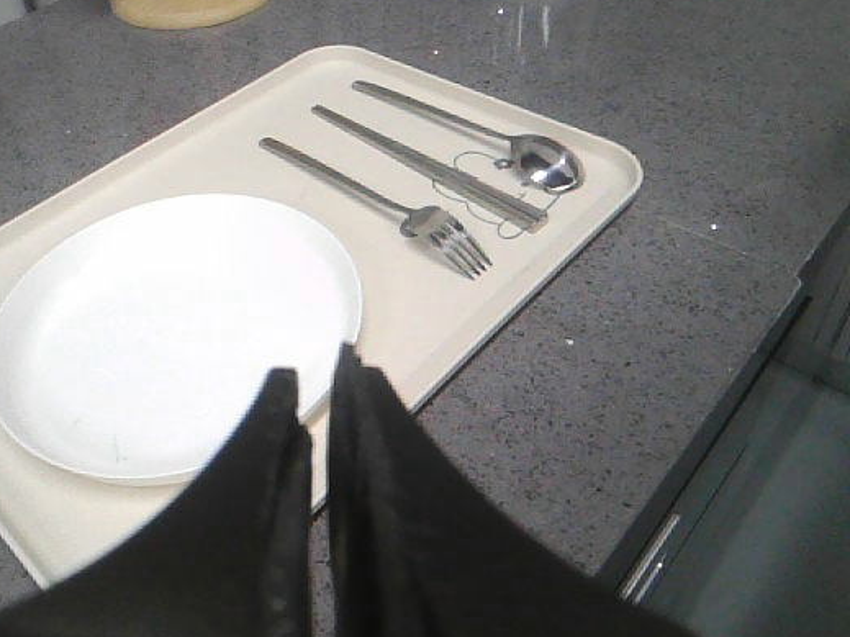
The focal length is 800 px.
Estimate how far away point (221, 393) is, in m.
0.38
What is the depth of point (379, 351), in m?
0.39
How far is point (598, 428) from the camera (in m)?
0.35
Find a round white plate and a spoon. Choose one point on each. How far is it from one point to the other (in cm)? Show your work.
Round white plate: pixel (135, 346), depth ≈ 40.5 cm
Spoon: pixel (542, 161), depth ≈ 47.4 cm
Gap across the image ≈ 24.5 cm
Depth gap = 47.4 − 40.5 = 6.9 cm
Total distance = √(gap across the image² + depth gap²) = √(24.5² + 6.9²) = 25.5 cm
